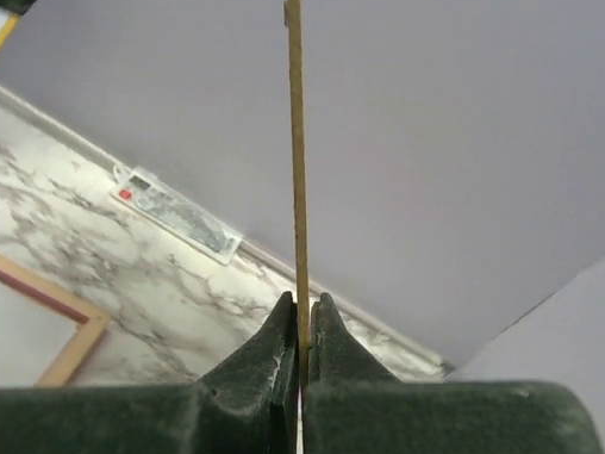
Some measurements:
Could you estimate how far the surface at [293, 327] is from the camera, in inches? No need to be exact. Just the number. 4
How much distance separates the camera from the surface at [94, 81], in inches? No need to be exact. Just the number. 24
How do the surface at [360, 321] and the surface at [138, 284] compare, which is closer to the camera? surface at [138, 284]
What's the distance to the surface at [229, 257] from the camera position, in inches? No need to be exact. Just the number. 25
The surface at [231, 368] or the surface at [479, 150]: which one is farther away from the camera? surface at [479, 150]
